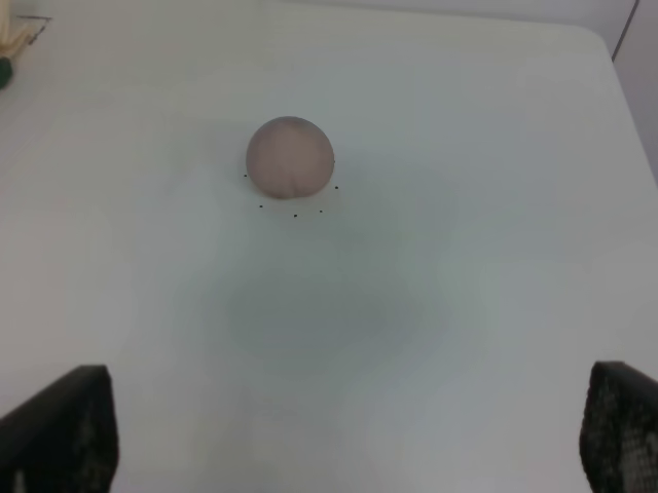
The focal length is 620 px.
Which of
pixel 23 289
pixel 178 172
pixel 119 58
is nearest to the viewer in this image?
pixel 23 289

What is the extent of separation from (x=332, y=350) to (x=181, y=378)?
3.87 inches

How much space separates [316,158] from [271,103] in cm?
13.4

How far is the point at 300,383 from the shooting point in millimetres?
399

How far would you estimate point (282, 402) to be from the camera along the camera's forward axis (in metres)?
0.390

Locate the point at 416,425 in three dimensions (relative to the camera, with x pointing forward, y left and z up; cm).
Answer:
(38.4, -5.2, -10.9)

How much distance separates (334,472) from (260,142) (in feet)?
0.797

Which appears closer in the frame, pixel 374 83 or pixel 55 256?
pixel 55 256

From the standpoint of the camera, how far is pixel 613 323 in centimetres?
44.0

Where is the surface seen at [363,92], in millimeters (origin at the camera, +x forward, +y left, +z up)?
(598, -31, 147)

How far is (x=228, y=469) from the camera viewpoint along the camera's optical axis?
0.362m

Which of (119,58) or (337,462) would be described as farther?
(119,58)

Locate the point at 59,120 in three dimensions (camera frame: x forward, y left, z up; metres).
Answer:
(0.553, 0.238, 0.111)

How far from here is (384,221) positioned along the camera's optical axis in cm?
49.2

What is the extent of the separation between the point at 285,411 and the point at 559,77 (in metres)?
0.442

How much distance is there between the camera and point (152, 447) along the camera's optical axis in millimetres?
369

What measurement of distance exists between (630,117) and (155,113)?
1.437 ft

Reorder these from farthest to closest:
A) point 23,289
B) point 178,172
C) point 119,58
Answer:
point 119,58 > point 178,172 > point 23,289

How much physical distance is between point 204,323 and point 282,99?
25.2cm

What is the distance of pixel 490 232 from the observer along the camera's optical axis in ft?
1.605

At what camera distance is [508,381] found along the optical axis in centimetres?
40.7

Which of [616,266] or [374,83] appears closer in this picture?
[616,266]

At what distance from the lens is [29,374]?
39.6cm
